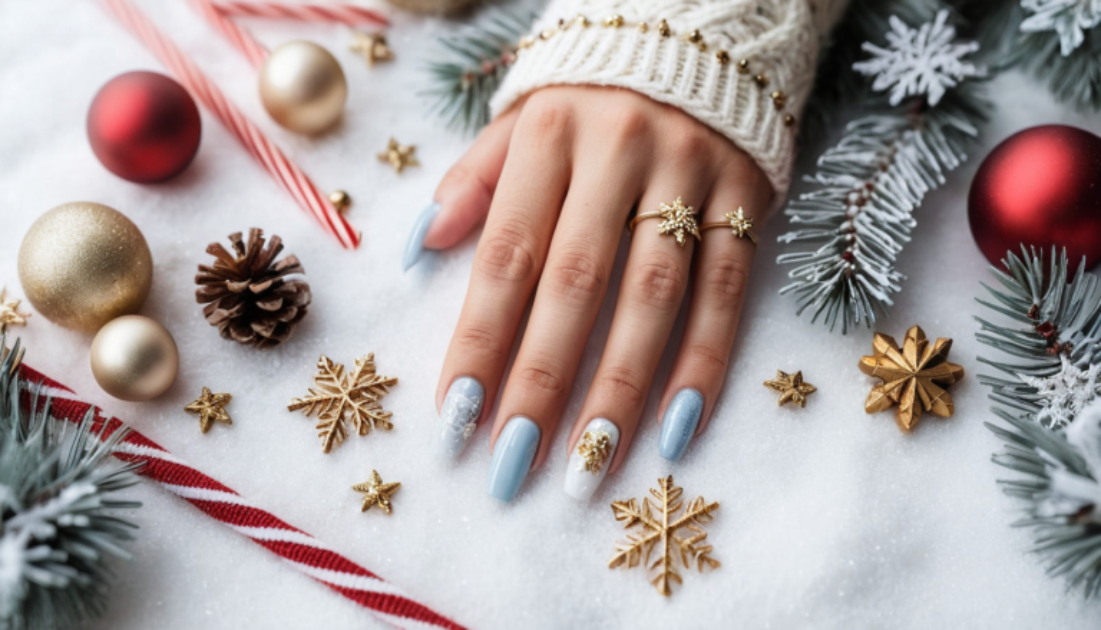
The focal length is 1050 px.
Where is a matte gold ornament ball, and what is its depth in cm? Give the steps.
Position in the image: (85, 266)
Endpoints: (19, 254), (152, 277)
Span in pixels = √((152 - 19)² + (277 - 254)²) = 135 px
Actual span ≈ 3.9 cm
Depth = focal length × actual span / span in pixels = 1050 × 3.9 / 135 = 30.3 cm
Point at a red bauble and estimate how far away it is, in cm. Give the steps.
Position in the image: (144, 127)
Endpoints: (92, 101), (194, 152)
Span in pixels = √((194 - 92)² + (152 - 101)²) = 114 px
Actual span ≈ 3.5 cm
Depth = focal length × actual span / span in pixels = 1050 × 3.5 / 114 = 32.2 cm
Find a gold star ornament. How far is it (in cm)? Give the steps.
Position in the image: (911, 376)
Endpoints: (872, 349), (952, 406)
Span in pixels = √((952 - 872)² + (406 - 349)²) = 98 px
Actual span ≈ 2.8 cm
Depth = focal length × actual span / span in pixels = 1050 × 2.8 / 98 = 30.0 cm
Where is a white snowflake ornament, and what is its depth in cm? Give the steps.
Position in the image: (919, 60)
Endpoints: (853, 69), (978, 48)
Span in pixels = √((978 - 853)² + (69 - 48)²) = 127 px
Actual span ≈ 4.0 cm
Depth = focal length × actual span / span in pixels = 1050 × 4.0 / 127 = 33.1 cm
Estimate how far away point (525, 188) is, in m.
0.32
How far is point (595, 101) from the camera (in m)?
0.32
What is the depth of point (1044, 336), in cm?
28.2
